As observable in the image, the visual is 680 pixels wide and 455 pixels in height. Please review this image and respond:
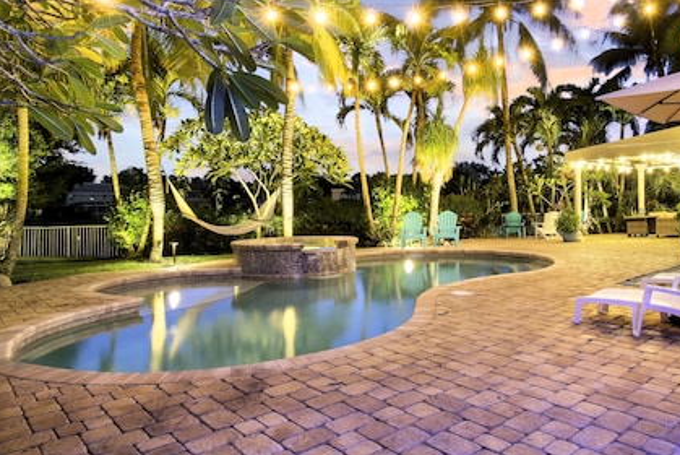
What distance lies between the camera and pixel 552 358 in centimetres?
414

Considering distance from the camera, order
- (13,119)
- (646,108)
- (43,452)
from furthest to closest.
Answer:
(13,119) > (646,108) > (43,452)

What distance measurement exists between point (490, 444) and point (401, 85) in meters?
13.6

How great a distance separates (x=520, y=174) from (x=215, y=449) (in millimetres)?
20614

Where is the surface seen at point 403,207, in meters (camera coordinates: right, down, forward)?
(2.01, -0.63, 16.13)

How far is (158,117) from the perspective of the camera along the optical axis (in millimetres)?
17444

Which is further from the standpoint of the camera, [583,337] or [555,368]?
[583,337]

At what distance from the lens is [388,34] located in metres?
14.5

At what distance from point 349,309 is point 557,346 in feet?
12.9

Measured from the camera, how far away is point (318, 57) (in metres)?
12.7

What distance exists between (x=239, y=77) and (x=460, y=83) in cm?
1388

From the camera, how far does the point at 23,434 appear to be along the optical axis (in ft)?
11.1

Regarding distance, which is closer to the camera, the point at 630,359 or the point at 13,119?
the point at 630,359

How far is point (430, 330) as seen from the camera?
525 cm

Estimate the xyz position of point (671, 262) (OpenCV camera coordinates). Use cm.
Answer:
(625, 67, 915)

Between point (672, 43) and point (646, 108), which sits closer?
point (646, 108)

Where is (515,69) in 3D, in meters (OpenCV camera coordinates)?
(6.59, -5.95, 18.83)

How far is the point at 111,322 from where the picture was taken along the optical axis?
295 inches

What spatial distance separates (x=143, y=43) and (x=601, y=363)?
11.7 metres

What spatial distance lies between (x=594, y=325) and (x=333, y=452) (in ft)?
11.4

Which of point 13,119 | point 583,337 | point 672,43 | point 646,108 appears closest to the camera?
point 583,337

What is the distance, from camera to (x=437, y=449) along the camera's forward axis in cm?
278

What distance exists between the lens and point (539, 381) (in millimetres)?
3656
